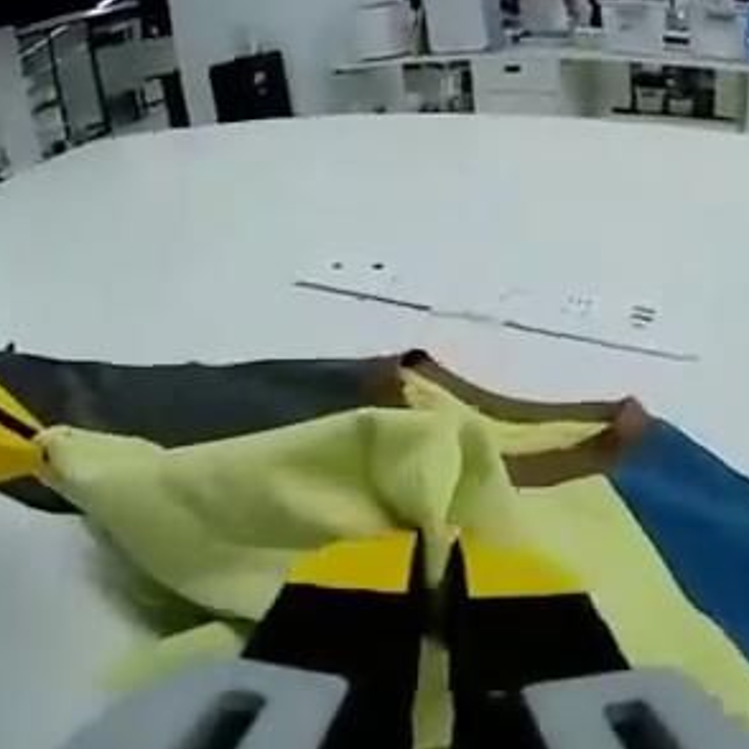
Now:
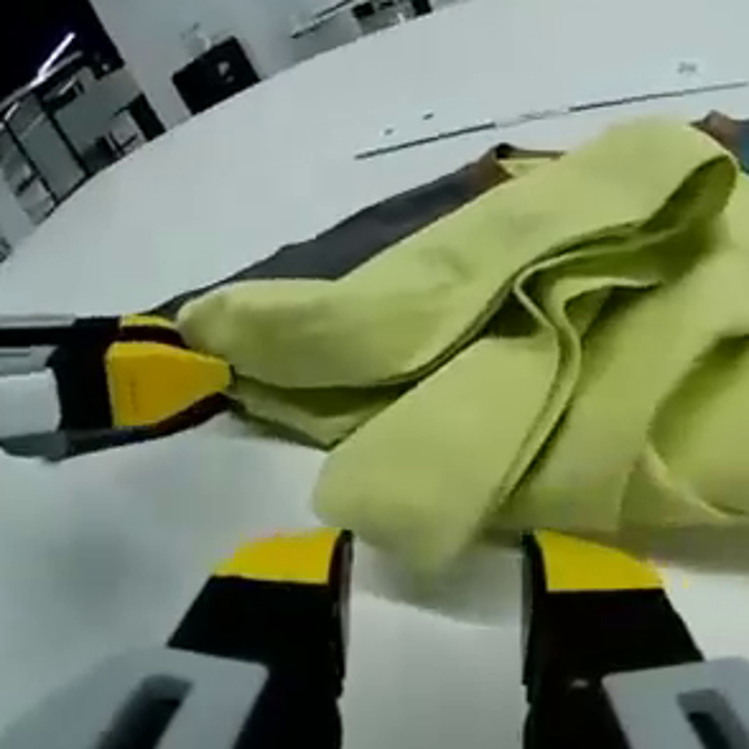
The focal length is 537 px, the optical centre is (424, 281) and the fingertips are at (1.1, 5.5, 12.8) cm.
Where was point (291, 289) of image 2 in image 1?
[123, 449]
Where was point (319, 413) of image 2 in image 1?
[136, 579]
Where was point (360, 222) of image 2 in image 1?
[257, 376]
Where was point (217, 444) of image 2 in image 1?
[60, 554]
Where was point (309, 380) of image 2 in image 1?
[128, 543]
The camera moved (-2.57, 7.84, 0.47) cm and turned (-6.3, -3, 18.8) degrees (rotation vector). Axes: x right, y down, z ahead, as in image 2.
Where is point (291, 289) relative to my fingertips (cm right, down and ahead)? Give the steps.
Match in image 1: (123, 449)
Lens distortion: too large to triangulate
Depth by eye ≈ 17.2 cm
Right of the camera = (x - centre x) * depth / focal length = (291 - 424) * 17.2 / 537 = -4.3 cm
Down from the camera = (y - centre y) * depth / focal length = (289 - 281) * 17.2 / 537 = 0.3 cm
Offset = (right, down, depth) - fingertips = (-4.3, 0.3, 17.2) - (1.1, 5.5, 12.8) = (-5.4, -5.2, 4.4) cm
Would closing now pinch that exact spot? no
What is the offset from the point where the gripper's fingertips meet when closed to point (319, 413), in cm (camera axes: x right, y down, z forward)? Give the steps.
Match in image 1: (136, 579)
Lens distortion: too large to triangulate
Depth by eye ≈ 18.5 cm
Right of the camera ≈ -3.8 cm
Down from the camera ≈ 4.7 cm
Offset = (right, down, depth) - fingertips = (-3.8, 4.7, 18.5) - (1.1, 5.5, 12.8) = (-4.9, -0.8, 5.7) cm
Would closing now pinch that exact spot? no
